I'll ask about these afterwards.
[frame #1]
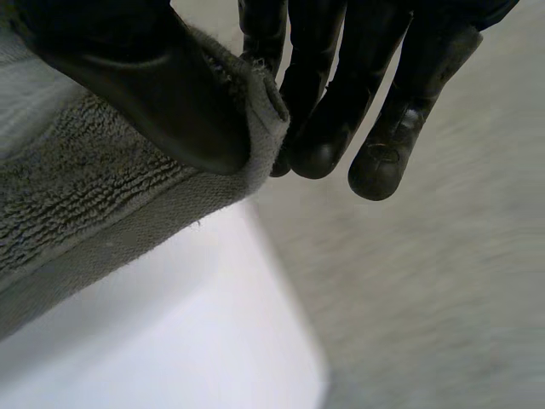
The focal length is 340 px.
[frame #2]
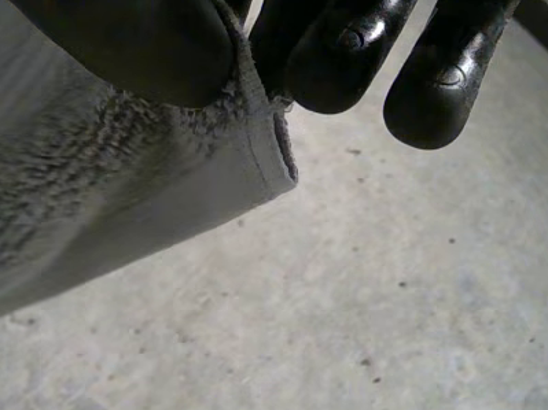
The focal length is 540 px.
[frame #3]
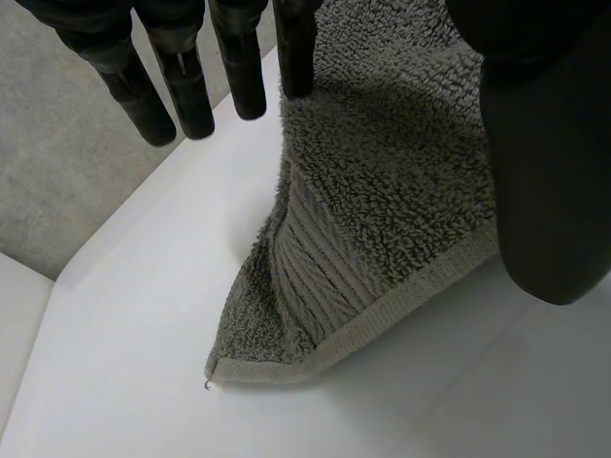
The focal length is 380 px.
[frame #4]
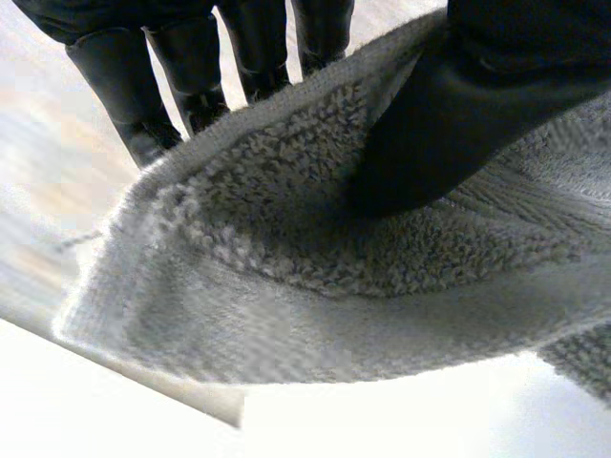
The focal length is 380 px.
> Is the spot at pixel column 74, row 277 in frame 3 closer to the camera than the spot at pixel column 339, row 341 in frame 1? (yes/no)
yes
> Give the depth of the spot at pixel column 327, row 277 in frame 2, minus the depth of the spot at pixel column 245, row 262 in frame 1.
4.4 in
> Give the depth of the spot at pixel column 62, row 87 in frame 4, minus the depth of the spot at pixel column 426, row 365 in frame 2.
-8.4 in
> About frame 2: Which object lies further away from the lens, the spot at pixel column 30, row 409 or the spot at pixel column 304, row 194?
the spot at pixel column 304, row 194
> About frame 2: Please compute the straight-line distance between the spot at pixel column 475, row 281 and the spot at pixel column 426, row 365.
6.7 in
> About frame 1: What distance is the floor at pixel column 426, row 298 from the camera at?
21.7 in
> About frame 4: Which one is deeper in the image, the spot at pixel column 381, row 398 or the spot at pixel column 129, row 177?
the spot at pixel column 129, row 177
